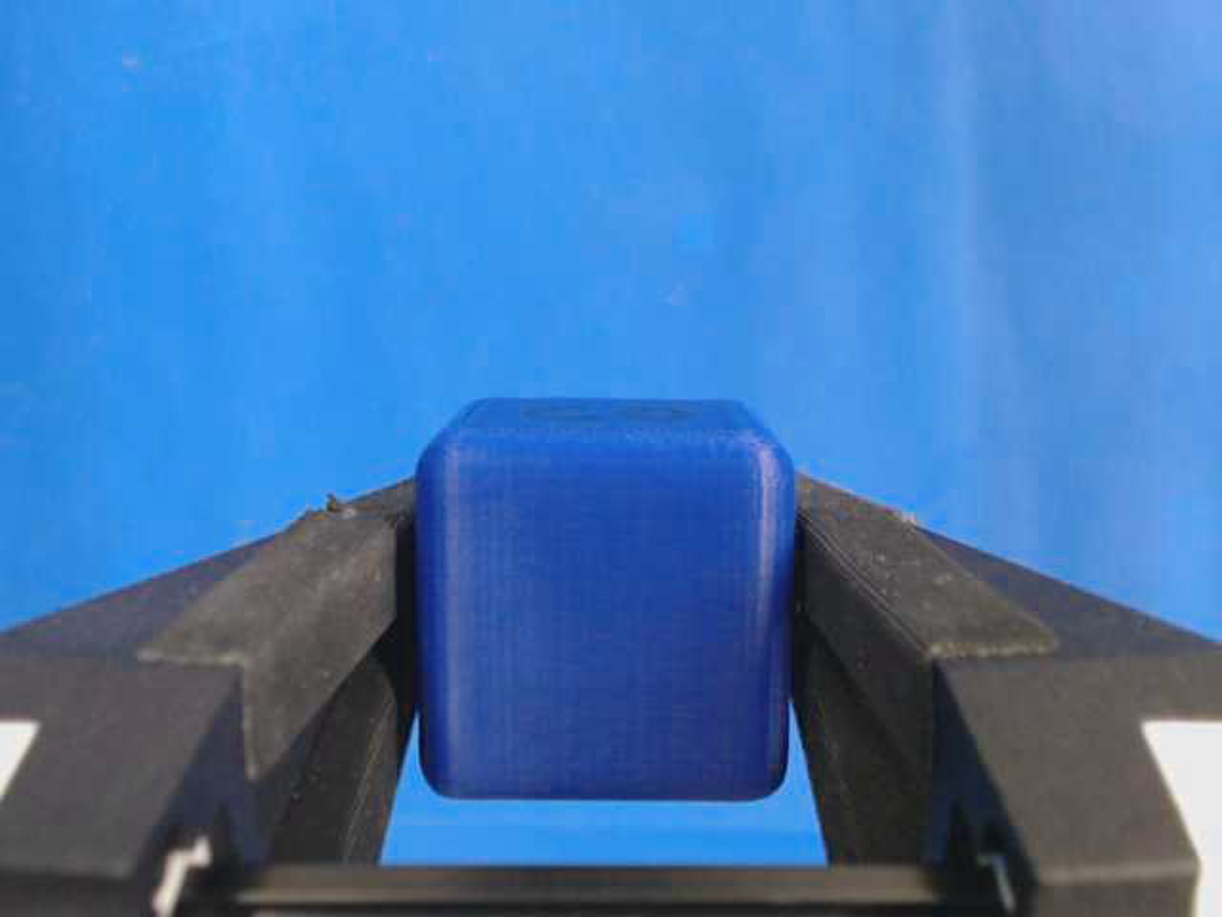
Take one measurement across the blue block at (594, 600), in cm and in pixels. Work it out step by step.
Physical span ≈ 4.1 cm
Opposite edges: (415, 600), (791, 600)
Span in pixels = 791 − 415 = 376 px
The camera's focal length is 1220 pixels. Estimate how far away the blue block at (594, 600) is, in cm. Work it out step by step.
Depth = focal length × physical span ÷ span in pixels = 1220 × 4.1 ÷ 376 = 13.3 cm
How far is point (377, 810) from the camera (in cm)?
13.7
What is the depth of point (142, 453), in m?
0.37
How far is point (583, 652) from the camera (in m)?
0.13
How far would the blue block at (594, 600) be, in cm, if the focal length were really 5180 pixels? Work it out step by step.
Depth = focal length × physical span ÷ span in pixels = 5180 × 4.1 ÷ 376 = 56.5 cm
